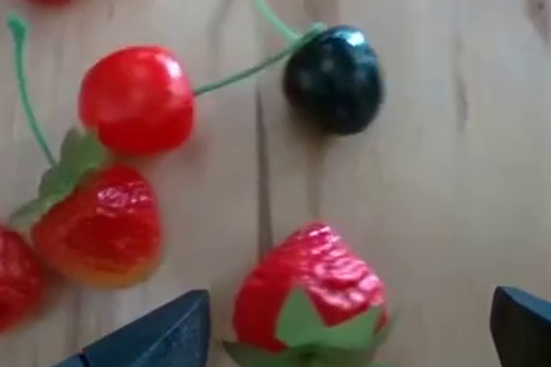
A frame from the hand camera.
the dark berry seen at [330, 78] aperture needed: 2.2 cm
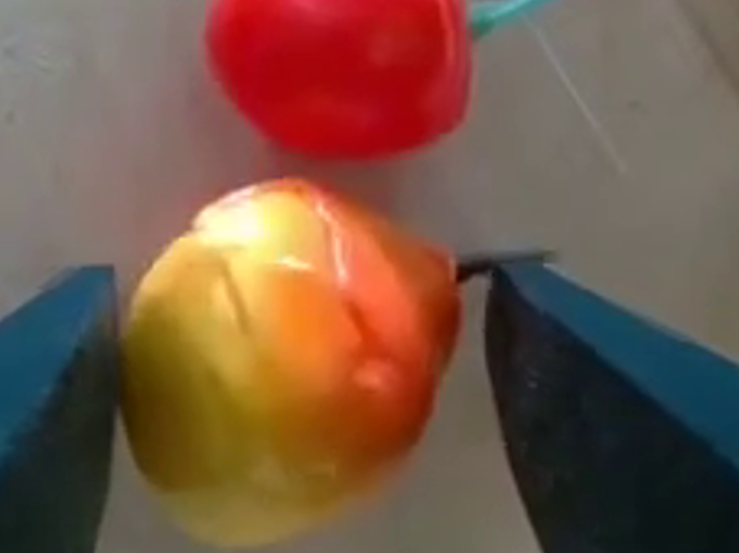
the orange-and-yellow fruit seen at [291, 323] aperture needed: 2.8 cm
